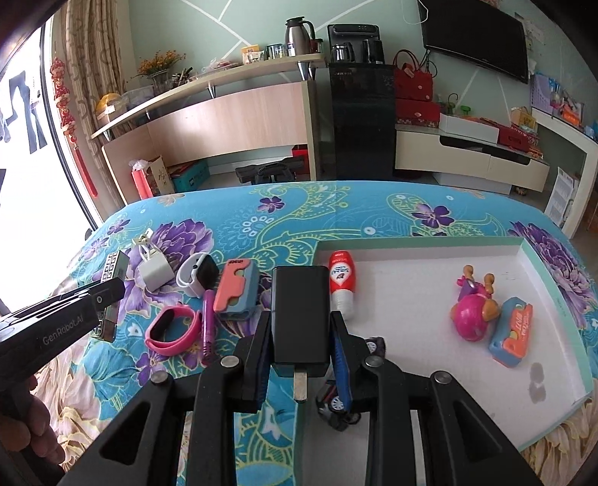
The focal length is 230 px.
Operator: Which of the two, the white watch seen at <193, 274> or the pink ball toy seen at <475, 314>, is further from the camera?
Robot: the white watch
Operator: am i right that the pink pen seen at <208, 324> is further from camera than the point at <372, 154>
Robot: nope
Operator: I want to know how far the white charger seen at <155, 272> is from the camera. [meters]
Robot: 0.252 meters
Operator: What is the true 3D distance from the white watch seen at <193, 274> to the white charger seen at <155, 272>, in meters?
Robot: 0.074 meters
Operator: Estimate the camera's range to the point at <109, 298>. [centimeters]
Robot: 12.4 centimeters
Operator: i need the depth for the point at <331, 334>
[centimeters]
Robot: 10.4 centimeters
